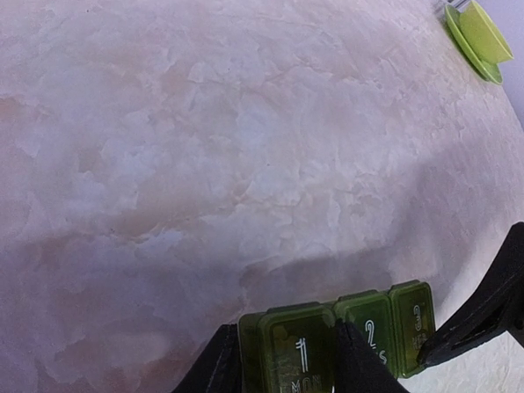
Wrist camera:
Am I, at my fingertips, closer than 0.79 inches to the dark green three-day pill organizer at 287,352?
Yes.

